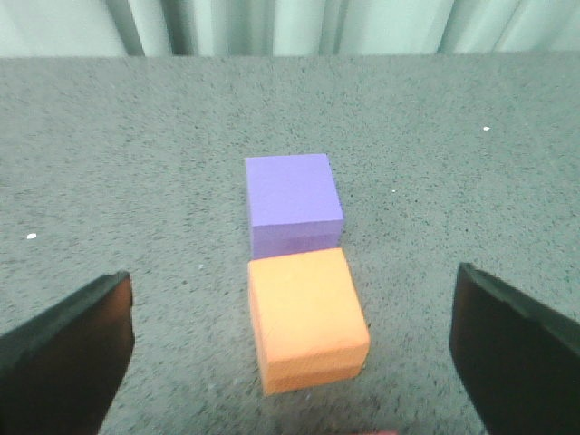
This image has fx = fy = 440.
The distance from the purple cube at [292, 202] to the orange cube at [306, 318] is 3.2 inches.
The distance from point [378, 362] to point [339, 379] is 1.3 inches.
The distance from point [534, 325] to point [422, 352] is 9.6 inches.
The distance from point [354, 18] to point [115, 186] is 12.7 inches.
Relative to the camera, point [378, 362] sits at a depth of 11.5 inches.
